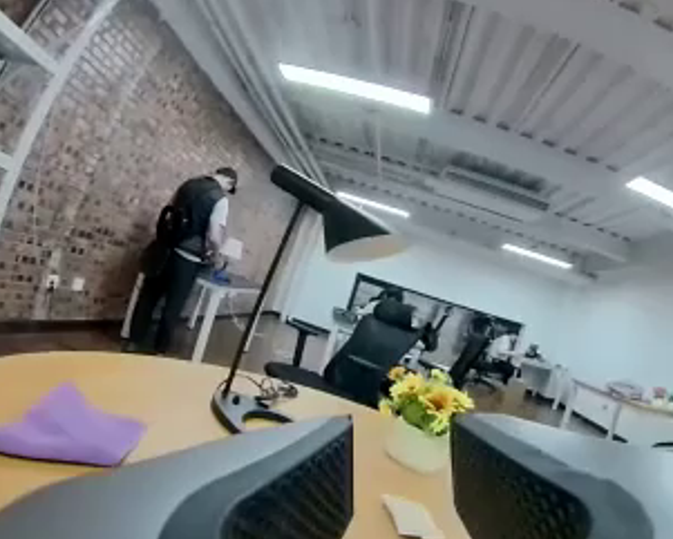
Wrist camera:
The picture puts the spot at pixel (222, 36) at a depth of 2.3 m.
Looking through the camera, the spot at pixel (150, 269) is about 2.4 m away.
Measured from the camera, the spot at pixel (135, 455) is 0.4 m away.
Measured from the camera, the spot at pixel (244, 108) is 3.4 m away.
Looking through the camera, the spot at pixel (582, 211) is about 3.7 m away.
